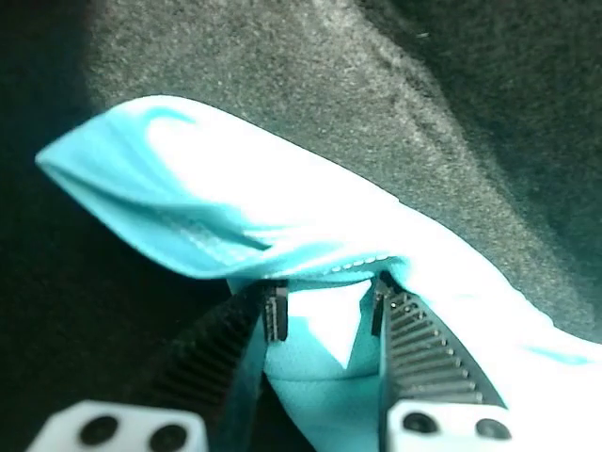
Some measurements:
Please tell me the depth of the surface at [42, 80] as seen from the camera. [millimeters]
138
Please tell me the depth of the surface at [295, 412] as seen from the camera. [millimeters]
131
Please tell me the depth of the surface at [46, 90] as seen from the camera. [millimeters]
138
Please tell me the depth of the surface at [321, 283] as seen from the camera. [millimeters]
127
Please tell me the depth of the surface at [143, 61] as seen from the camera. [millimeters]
134
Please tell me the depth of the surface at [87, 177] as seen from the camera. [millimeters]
123
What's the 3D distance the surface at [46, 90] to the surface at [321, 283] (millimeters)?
107
